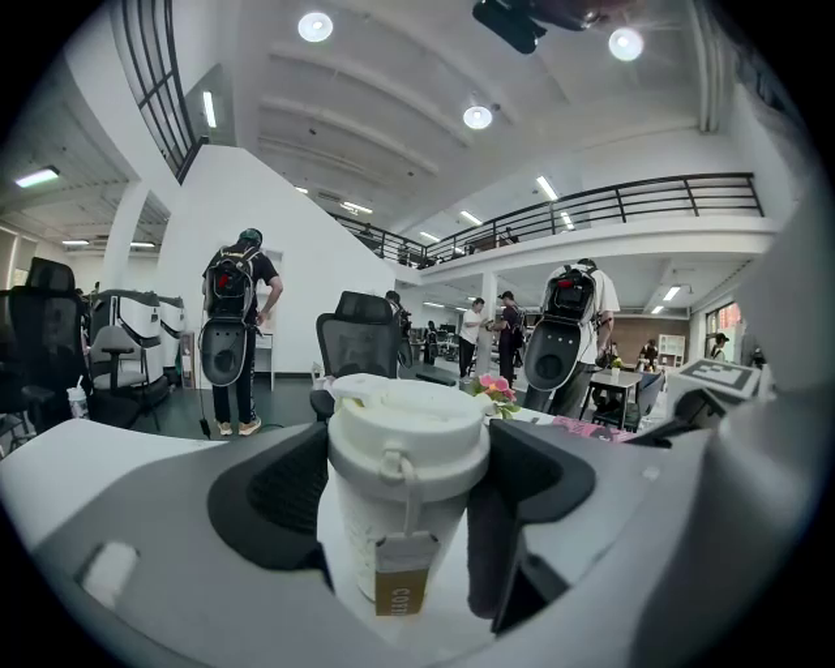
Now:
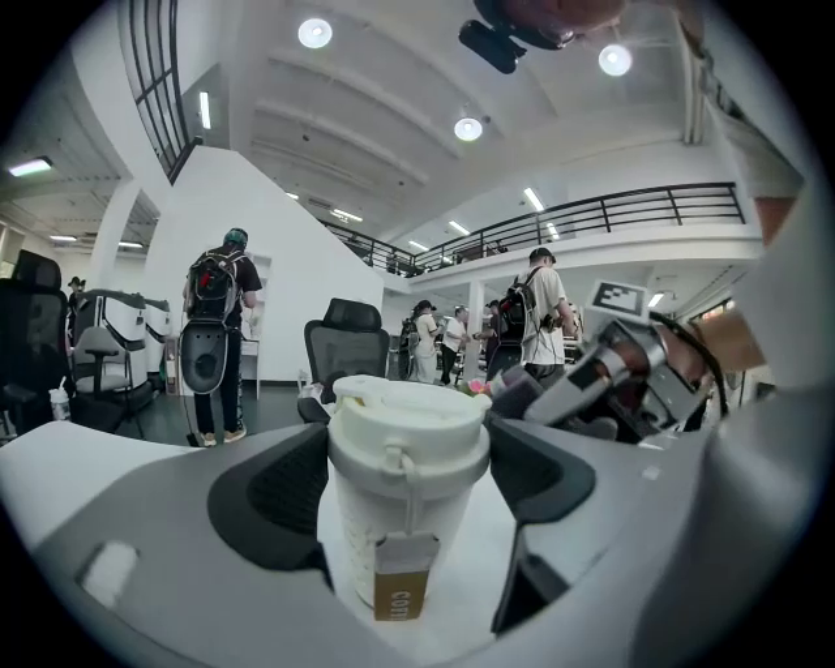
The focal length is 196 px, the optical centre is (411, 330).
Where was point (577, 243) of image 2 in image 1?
[592, 233]
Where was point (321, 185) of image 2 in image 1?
[330, 179]
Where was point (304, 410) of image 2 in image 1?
[317, 402]
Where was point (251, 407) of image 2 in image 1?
[265, 399]
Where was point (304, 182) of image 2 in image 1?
[313, 175]
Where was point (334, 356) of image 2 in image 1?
[347, 349]
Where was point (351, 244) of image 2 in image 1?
[362, 236]
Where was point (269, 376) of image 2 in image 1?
[283, 368]
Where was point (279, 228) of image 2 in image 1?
[290, 223]
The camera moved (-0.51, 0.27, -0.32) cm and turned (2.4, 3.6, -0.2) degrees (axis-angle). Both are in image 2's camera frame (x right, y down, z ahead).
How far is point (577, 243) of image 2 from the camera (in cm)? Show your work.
Same point in image 1: (592, 233)
Lens distortion: too large to triangulate
Depth ≈ 249.1 cm
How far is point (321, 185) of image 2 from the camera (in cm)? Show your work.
Same point in image 1: (330, 179)
Lens distortion: too large to triangulate
Depth ≈ 563.4 cm
